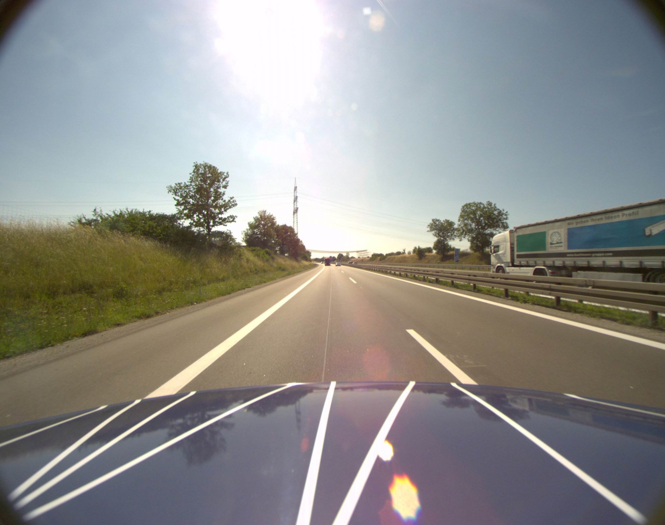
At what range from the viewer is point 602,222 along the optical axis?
11747 mm

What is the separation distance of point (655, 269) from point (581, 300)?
8413 millimetres

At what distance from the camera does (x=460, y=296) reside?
389 inches

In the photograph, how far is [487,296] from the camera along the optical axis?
31.7 feet

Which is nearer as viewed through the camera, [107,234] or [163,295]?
[163,295]

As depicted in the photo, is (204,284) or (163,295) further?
(204,284)

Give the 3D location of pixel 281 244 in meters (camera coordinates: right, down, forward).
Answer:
(-16.02, -6.18, 71.20)

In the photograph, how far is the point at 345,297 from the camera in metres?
10.8

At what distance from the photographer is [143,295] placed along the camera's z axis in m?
10.2

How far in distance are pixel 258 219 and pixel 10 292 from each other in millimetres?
44780

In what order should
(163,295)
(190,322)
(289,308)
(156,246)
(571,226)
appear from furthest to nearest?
(156,246) → (571,226) → (163,295) → (289,308) → (190,322)

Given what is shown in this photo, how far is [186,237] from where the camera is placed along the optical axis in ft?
63.7

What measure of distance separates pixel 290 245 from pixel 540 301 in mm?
68271

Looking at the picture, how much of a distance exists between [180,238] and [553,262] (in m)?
26.3

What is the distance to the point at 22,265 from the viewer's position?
7682mm

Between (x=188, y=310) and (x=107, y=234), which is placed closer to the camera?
(x=188, y=310)

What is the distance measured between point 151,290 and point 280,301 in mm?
5978

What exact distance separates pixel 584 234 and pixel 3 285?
23.7 m

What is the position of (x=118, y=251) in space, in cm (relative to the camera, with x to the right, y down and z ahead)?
(-1066, -68, 1155)

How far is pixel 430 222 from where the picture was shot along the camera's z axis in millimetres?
53442

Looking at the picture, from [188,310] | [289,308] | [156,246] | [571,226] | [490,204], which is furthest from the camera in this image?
[490,204]

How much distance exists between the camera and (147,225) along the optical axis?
17.8 metres

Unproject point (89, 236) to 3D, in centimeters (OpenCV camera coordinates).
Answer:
(-1288, -149, 1233)
